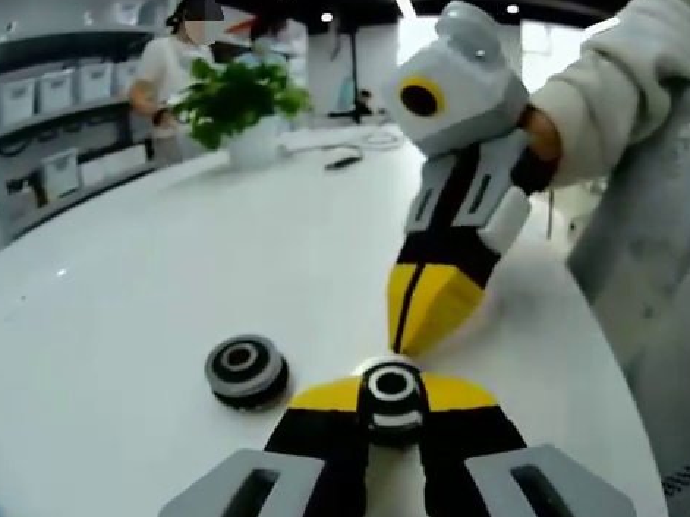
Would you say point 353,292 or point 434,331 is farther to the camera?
point 353,292

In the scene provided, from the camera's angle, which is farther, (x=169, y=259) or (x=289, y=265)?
(x=169, y=259)

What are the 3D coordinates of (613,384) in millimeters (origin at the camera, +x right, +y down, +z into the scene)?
(138, 73, 110)

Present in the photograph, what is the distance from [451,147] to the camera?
173mm

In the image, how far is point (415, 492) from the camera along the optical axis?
9.4 centimetres

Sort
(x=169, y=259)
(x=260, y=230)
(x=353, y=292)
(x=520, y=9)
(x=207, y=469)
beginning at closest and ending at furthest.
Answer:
(x=207, y=469)
(x=353, y=292)
(x=169, y=259)
(x=260, y=230)
(x=520, y=9)

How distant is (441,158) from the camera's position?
0.607 ft

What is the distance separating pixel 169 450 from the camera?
11.4cm

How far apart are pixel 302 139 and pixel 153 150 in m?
2.063

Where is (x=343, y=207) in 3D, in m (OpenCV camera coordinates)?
(-0.002, -0.066, 0.400)

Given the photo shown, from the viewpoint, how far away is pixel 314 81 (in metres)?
4.608

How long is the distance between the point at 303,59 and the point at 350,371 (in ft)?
16.965

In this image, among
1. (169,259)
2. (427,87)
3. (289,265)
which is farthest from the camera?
(169,259)

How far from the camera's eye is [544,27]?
3.281 metres

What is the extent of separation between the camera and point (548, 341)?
0.152m

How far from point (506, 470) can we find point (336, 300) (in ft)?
0.572

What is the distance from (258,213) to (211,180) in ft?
1.177

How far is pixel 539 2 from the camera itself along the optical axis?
2.640 metres

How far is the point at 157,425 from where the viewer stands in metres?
0.126

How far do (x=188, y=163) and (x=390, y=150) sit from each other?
32.75 inches

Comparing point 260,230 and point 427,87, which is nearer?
point 427,87

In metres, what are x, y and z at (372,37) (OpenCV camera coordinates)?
(0.355, -3.739, 4.318)

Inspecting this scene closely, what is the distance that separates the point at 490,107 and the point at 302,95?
65.9cm
